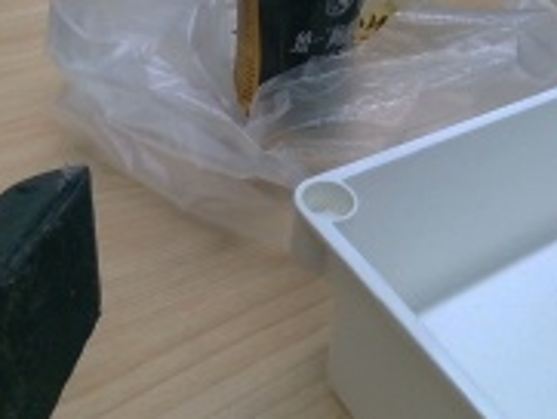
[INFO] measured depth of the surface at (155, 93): 223 mm.
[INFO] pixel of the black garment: Not found.
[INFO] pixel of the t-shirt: Not found.
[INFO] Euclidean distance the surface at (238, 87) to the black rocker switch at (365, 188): Not in the image.
